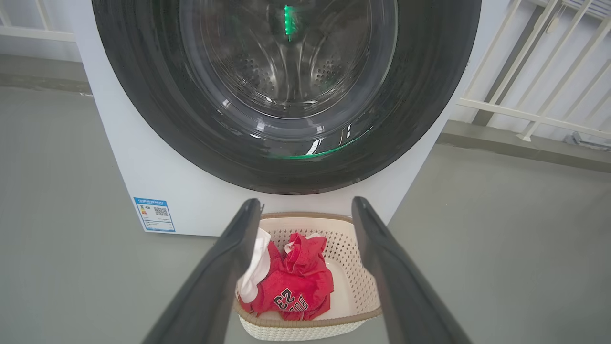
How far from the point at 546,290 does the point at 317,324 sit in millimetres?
841

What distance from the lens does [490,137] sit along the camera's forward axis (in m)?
1.393

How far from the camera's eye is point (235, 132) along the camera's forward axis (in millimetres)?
401

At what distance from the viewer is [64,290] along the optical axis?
15.81 inches

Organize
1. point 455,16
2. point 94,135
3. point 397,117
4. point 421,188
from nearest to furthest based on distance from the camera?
point 455,16 → point 397,117 → point 94,135 → point 421,188

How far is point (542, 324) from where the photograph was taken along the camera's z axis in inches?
23.79

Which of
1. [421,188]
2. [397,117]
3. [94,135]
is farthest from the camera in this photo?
[421,188]

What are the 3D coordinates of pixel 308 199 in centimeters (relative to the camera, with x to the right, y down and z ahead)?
(0.4, 3.6, 50.8)

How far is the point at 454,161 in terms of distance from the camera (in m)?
1.267

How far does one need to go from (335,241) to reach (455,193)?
0.777 m

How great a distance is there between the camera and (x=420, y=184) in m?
1.017

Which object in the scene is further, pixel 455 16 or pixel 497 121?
pixel 497 121

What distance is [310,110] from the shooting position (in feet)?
1.387

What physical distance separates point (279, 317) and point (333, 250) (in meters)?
0.192

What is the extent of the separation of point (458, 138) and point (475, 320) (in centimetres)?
112.5

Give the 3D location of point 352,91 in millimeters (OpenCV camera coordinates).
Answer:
(79, -159, 402)

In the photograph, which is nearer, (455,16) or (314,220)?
(455,16)

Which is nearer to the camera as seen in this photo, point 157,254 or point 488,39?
point 488,39

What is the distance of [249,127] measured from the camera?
41.0 centimetres

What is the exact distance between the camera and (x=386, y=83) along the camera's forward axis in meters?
0.374

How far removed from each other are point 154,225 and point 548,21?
192.2 cm

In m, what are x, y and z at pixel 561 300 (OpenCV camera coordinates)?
(0.809, 0.375, 0.685)

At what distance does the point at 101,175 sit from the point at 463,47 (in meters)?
0.859
